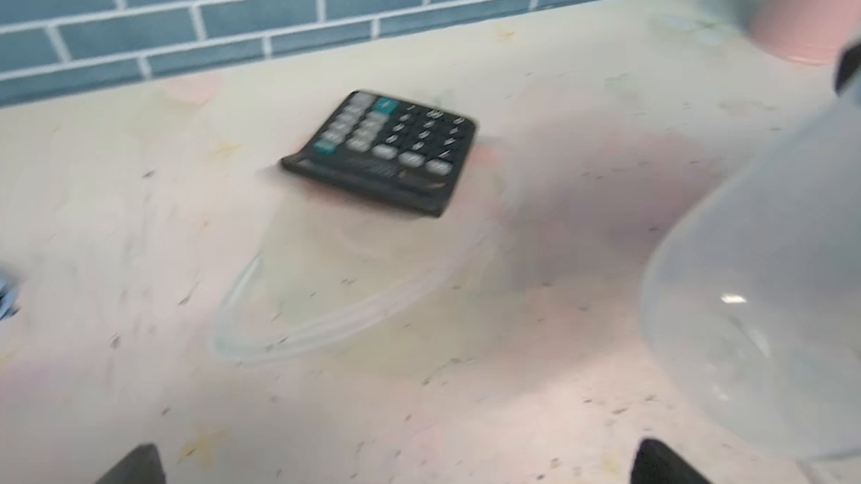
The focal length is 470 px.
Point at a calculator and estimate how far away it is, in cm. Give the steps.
Position in the image: (391, 147)
Opposite edges: (322, 125), (460, 171)
Apparent size = √((460 - 322)² + (171 - 125)²) = 145 px
Real size ≈ 11.4 cm
Depth = focal length · real size / apparent size = 470 · 11.4 / 145 = 37.0 cm
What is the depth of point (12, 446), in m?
0.23
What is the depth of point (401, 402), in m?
0.26
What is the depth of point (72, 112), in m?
0.41
